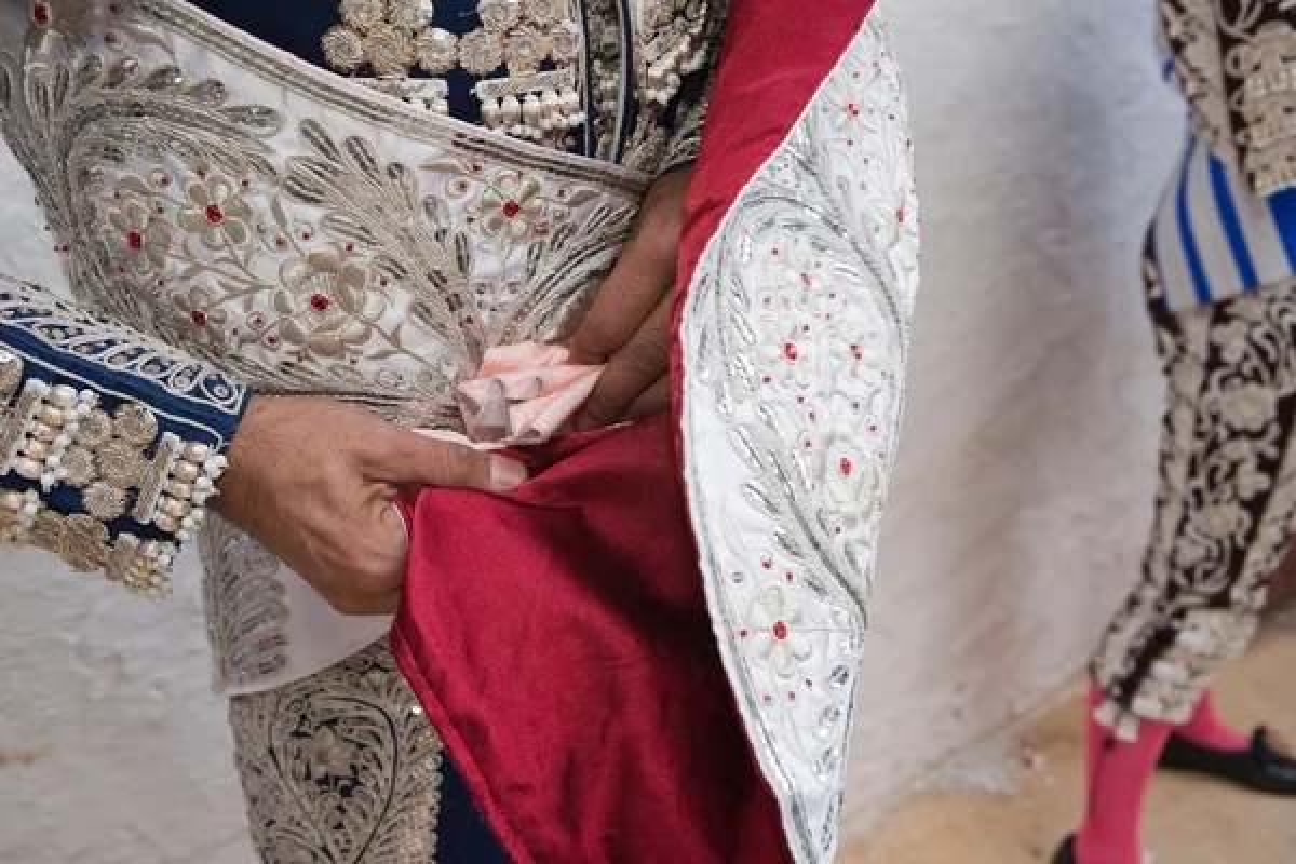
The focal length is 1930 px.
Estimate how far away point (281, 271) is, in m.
0.872
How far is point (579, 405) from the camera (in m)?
0.895
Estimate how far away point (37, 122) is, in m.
0.863
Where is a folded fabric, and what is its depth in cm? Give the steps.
Location: (523, 394)
Edges: (463, 413), (601, 368)
Size in the image = sqrt((601 - 463)**2 + (413 - 368)**2) = 145 px
Actual size ~ 6.8 cm
Distance from the camera = focal length * actual size / size in the image = 1930 * 6.8 / 145 = 90.5 cm
